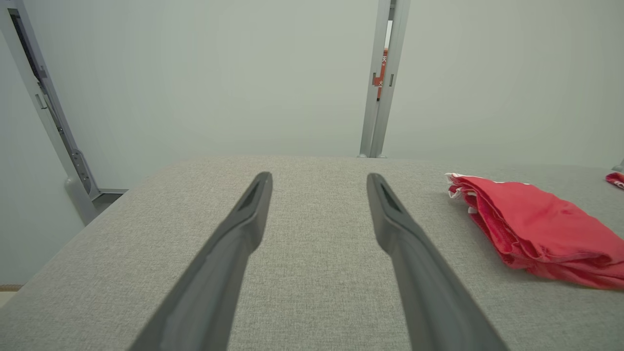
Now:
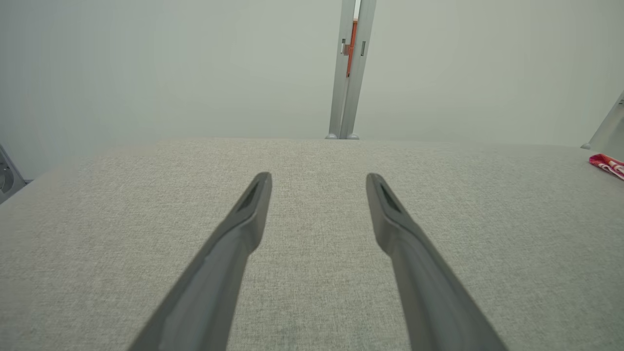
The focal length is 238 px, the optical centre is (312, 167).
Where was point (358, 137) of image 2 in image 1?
[386, 157]
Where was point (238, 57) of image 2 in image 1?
[284, 88]
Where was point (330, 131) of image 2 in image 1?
[361, 152]
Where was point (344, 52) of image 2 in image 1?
[374, 84]
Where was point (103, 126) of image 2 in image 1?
[168, 143]
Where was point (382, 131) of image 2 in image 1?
[409, 151]
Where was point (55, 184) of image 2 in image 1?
[157, 186]
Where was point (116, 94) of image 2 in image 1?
[181, 118]
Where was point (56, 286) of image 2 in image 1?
[180, 253]
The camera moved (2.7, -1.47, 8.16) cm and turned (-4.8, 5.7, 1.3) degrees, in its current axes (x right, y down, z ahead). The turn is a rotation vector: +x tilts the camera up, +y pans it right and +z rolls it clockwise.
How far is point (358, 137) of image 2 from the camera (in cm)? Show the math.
Match in image 1: (386, 157)
Lens distortion: small
Corrected for the turn = (386, 157) rotated by (4.8, -5.7, -1.3) degrees = (361, 136)
Parallax in x = 361 - 358 = 3 px, too small to triangulate
Depth ≈ 75.0 cm
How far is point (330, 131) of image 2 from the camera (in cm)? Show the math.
Match in image 1: (361, 152)
Lens distortion: small
Corrected for the turn = (361, 152) rotated by (4.8, -5.7, -1.3) degrees = (336, 131)
Parallax in x = 336 - 330 = 6 px, too small to triangulate
Depth ≈ 73.2 cm
